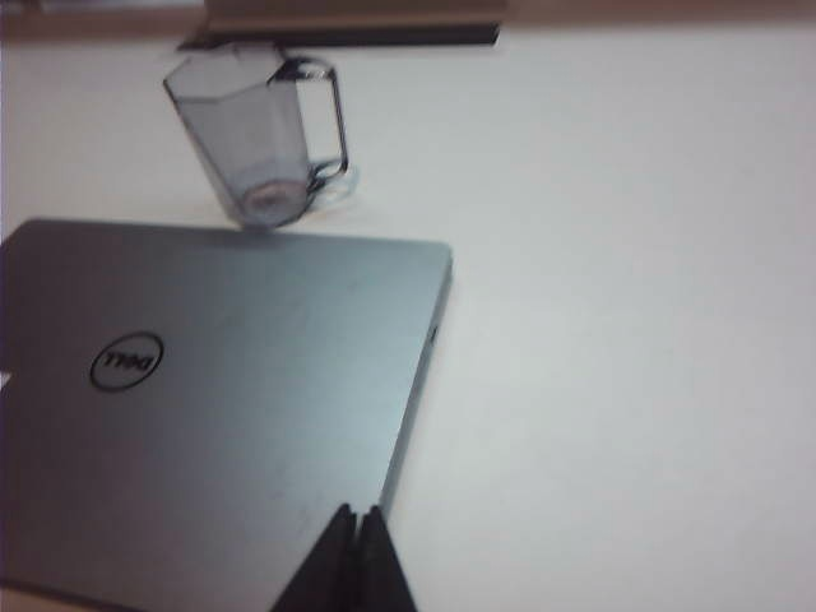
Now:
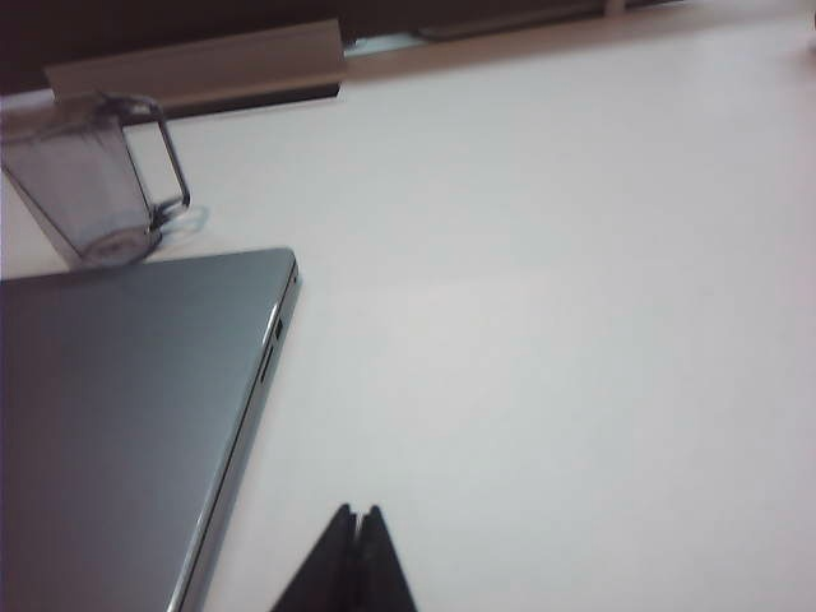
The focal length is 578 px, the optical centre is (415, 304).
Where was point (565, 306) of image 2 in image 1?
[738, 368]
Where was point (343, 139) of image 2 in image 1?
[501, 103]
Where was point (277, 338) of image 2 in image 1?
[430, 345]
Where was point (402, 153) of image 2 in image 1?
[565, 133]
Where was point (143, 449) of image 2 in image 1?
[310, 448]
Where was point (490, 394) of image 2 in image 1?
[647, 458]
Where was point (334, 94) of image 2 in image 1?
[492, 41]
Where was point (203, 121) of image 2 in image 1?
[353, 55]
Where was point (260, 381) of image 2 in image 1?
[415, 393]
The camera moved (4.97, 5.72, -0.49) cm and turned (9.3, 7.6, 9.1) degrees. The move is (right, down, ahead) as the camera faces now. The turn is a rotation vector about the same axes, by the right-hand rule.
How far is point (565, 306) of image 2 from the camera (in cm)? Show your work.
In image 1: (738, 368)
Lens distortion: small
Without the rotation = (738, 368) rotated by (-9.3, -7.6, -9.1) degrees = (663, 413)
Shift in y = 413 - 306 = 107 px
Pixels from centre = 413 - 304 = 109 px
Depth = (focal length * move down - pixels from centre * move ahead) / shift = (578 * 5.72 - 109 * (-0.49)) / 107 = (3306.16 - (-53.41)) / 107 = 3359.57 / 107 = 31.4 cm
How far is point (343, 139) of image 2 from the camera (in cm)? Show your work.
In image 1: (501, 103)
Lens distortion: small
Without the rotation = (501, 103) rotated by (-9.3, -7.6, -9.1) degrees = (398, 200)
Shift in y = 200 - 139 = 61 px
Pixels from centre = 200 - 304 = -104 px
Depth = (focal length * move down - pixels from centre * move ahead) / shift = (578 * 5.72 - (-104) * (-0.49)) / 61 = (3306.16 - 50.96) / 61 = 3255.2 / 61 = 53.4 cm
